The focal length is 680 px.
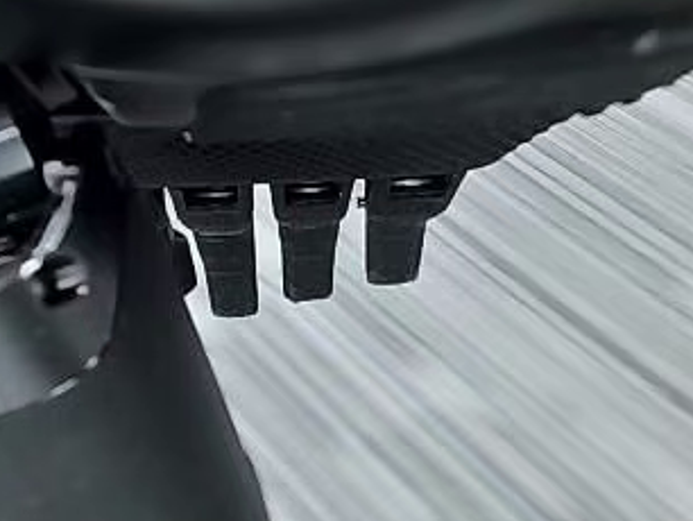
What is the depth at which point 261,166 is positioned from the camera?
0.079 metres

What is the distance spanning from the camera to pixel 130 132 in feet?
0.217

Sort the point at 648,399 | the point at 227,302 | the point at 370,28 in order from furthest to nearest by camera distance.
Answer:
1. the point at 648,399
2. the point at 227,302
3. the point at 370,28

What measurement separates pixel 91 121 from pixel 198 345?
0.117 feet

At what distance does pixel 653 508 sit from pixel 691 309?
169mm

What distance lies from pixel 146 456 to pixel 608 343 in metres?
0.603

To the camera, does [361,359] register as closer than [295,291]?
No

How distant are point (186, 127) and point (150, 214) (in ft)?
0.049

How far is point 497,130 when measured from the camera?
75mm

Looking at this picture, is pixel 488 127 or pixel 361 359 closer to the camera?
pixel 488 127

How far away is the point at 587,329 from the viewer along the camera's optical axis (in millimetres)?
633

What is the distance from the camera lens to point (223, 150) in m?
0.074

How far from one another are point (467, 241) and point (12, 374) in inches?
25.31

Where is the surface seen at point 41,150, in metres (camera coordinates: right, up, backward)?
(-0.028, 0.010, -0.063)

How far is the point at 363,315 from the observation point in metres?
0.671

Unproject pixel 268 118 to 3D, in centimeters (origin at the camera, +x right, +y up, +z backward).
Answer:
(-0.7, 1.3, -6.5)

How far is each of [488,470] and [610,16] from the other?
578 mm

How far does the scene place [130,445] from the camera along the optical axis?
0.071 metres

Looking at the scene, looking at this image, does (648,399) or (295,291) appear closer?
(295,291)

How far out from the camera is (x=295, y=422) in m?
0.636

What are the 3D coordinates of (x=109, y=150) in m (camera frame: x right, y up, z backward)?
(-0.024, 0.011, -0.069)

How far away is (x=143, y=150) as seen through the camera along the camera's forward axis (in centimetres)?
7.0

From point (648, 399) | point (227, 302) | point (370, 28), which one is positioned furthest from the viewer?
point (648, 399)
